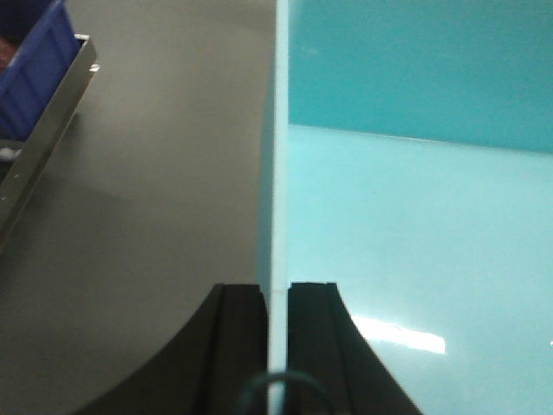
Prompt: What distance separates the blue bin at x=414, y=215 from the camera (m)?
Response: About 0.268 metres.

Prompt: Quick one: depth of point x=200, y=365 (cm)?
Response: Maybe 7.7 centimetres.

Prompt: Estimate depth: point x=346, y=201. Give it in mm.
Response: The depth is 271 millimetres.

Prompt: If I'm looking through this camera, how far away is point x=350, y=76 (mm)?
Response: It's 244 millimetres away.

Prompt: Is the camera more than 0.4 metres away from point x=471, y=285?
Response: no

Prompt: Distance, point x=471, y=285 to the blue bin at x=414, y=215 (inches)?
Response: The distance is about 2.1 inches.

